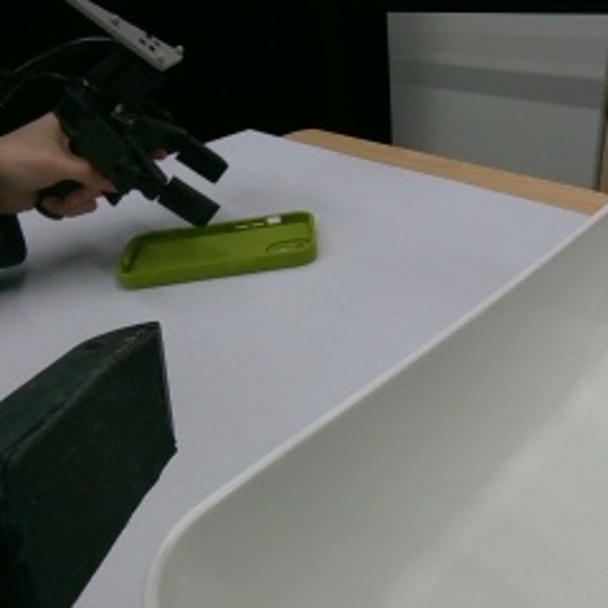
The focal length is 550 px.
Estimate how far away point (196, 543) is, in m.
0.12
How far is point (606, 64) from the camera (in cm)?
135.1
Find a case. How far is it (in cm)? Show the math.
Pixel: (269, 241)
Edge pixels: (118, 264), (316, 235)
Span in pixels = √((316 - 118)² + (264 - 235)²) = 200 px
Physical span ≈ 15.4 cm
Distance from the camera = focal length × physical span / span in pixels = 550 × 15.4 / 200 = 42.4 cm
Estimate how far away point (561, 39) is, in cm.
138.2
